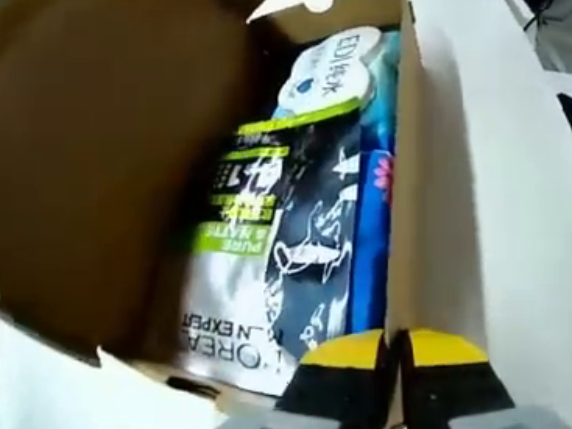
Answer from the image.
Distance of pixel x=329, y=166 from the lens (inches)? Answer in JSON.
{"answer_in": 6.8}
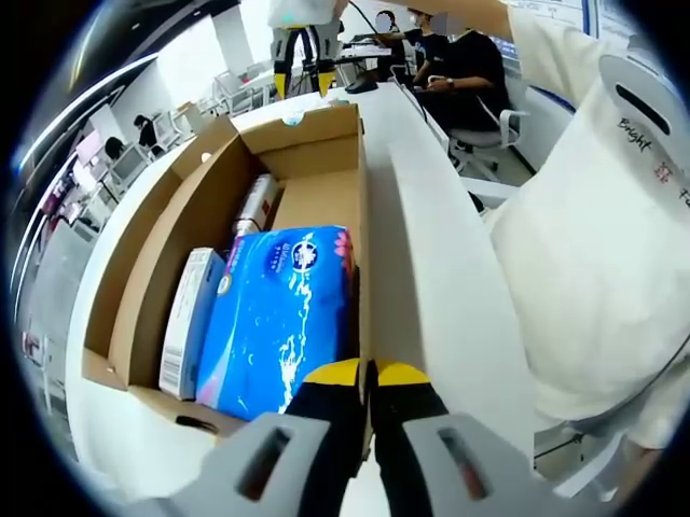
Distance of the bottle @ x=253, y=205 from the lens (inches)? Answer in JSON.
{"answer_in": 8.8}
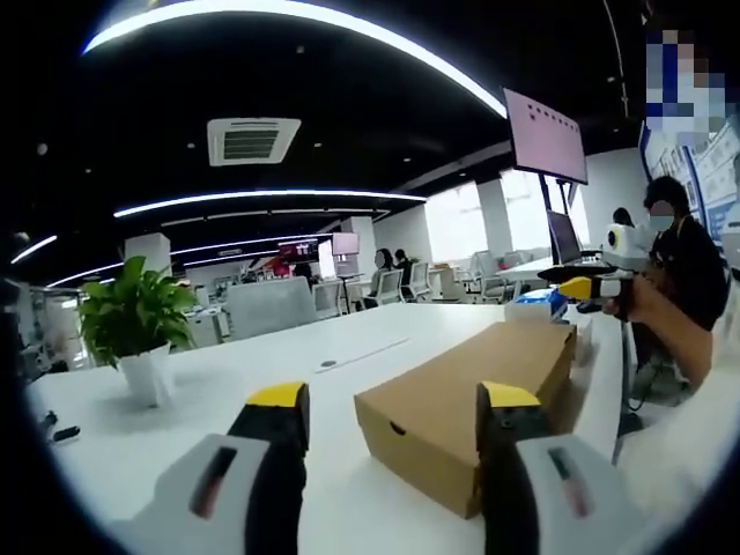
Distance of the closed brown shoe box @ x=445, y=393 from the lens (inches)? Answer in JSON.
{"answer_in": 8.4}
